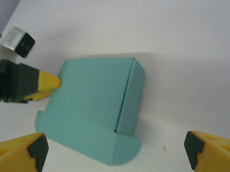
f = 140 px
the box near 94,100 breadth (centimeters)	15.2
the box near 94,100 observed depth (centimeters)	19.6
